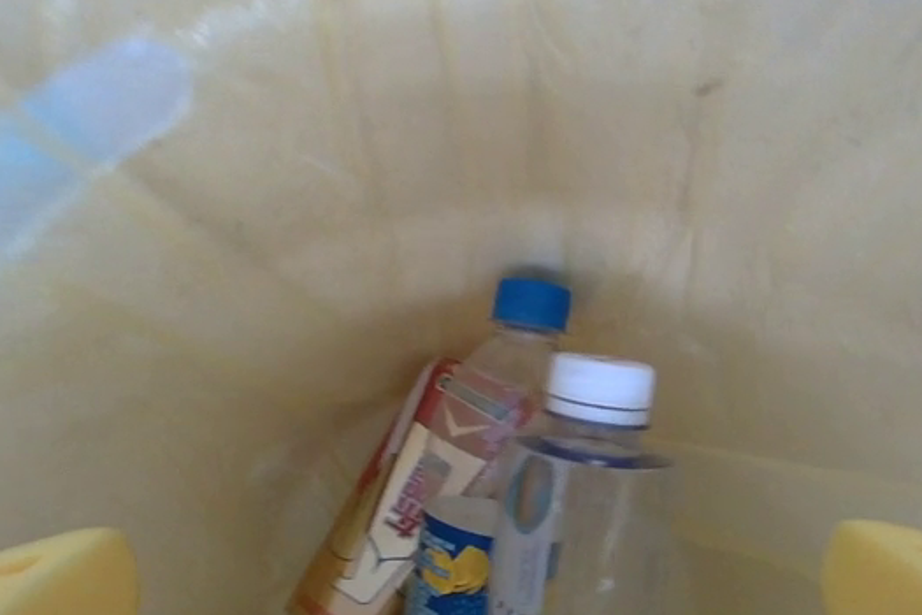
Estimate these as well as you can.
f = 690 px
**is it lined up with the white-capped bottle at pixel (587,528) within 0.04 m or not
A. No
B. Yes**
A

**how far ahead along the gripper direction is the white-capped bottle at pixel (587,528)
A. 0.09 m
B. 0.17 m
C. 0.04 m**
A

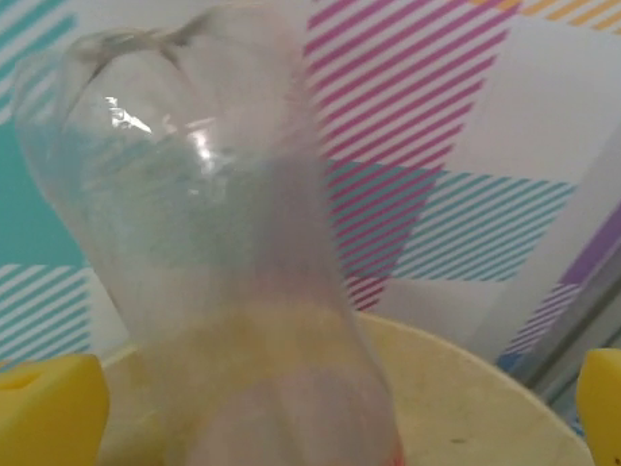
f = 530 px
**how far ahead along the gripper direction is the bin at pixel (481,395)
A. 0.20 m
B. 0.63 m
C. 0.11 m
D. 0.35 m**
C

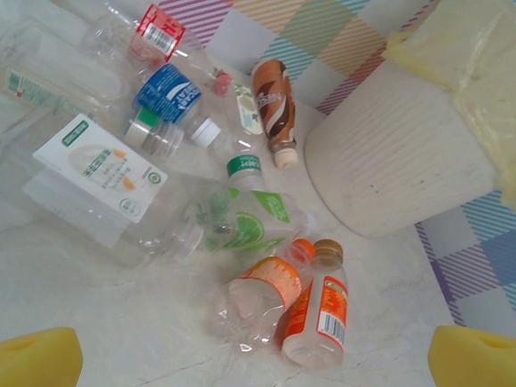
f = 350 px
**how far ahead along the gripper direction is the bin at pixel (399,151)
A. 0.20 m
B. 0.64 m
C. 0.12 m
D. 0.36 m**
D

